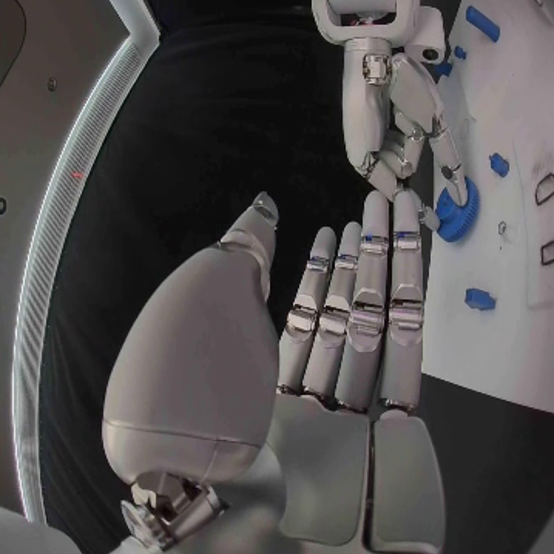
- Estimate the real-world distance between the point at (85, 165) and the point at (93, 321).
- 0.895 metres
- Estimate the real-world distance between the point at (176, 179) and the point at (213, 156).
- 0.168 metres
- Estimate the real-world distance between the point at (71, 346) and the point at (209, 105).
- 1.171 metres
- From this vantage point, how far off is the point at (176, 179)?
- 0.724 metres
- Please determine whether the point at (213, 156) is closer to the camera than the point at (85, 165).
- yes
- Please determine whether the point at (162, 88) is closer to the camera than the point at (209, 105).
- no
